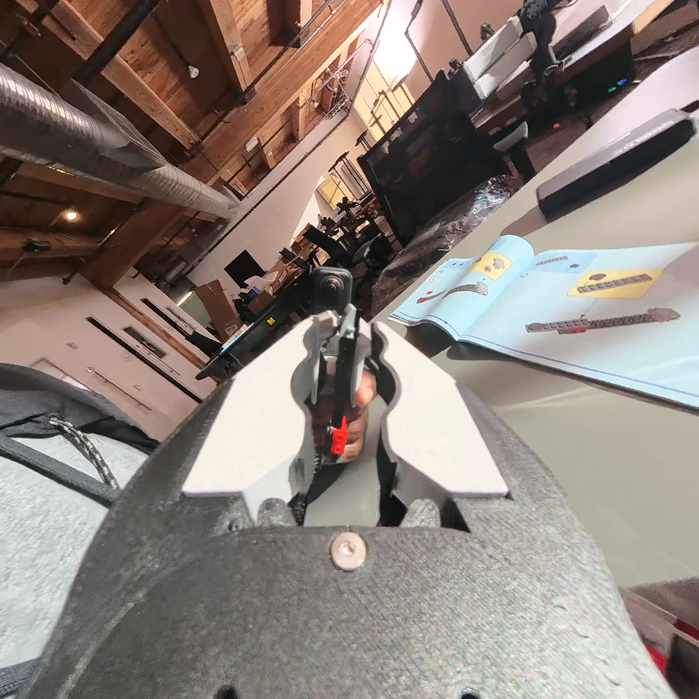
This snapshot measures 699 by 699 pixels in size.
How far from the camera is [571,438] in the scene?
0.556 feet

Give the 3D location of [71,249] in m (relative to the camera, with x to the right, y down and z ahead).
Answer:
(-3.937, -1.421, 4.154)

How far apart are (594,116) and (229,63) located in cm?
479.5

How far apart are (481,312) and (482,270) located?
0.05m

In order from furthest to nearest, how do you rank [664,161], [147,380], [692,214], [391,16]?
[391,16] > [147,380] > [664,161] > [692,214]

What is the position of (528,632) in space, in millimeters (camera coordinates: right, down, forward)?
(26, 41, 42)

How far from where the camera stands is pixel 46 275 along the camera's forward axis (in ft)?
13.99

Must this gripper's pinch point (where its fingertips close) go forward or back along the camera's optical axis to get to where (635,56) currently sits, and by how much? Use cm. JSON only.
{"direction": "forward", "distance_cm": 277.7}

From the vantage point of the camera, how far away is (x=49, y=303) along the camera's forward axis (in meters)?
3.96

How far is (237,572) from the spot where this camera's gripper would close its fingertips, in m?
0.12

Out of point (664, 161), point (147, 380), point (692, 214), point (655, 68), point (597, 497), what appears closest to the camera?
point (597, 497)

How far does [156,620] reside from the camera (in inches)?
1.67

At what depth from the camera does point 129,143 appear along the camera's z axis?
2361 mm

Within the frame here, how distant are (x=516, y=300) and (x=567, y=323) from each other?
63mm

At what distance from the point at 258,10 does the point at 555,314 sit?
578.0cm

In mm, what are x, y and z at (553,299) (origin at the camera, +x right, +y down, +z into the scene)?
(175, -43, 252)

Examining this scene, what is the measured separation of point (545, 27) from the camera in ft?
2.81

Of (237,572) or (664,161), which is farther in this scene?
(664,161)

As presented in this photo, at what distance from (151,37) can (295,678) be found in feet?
15.88

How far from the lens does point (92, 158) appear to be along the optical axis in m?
2.31

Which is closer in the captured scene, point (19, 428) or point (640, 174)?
point (19, 428)

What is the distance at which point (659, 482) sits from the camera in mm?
132

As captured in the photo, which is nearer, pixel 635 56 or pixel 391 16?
pixel 635 56

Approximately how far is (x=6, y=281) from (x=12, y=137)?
3.09 metres

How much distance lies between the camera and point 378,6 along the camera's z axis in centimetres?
450.6

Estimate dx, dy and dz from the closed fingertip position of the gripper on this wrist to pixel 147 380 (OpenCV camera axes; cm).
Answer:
(-306.6, 48.1, 429.5)

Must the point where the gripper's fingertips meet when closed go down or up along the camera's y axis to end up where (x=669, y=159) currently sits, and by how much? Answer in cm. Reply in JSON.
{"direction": "up", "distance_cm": 16.7}
